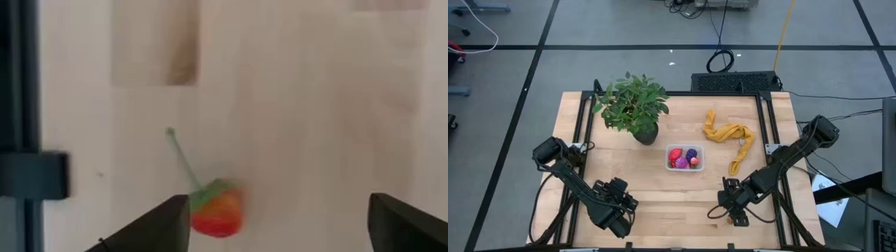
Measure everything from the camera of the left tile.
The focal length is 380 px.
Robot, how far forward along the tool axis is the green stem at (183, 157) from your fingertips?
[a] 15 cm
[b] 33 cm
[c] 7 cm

[c] 7 cm

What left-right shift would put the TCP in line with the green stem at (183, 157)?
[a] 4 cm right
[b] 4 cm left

[b] 4 cm left

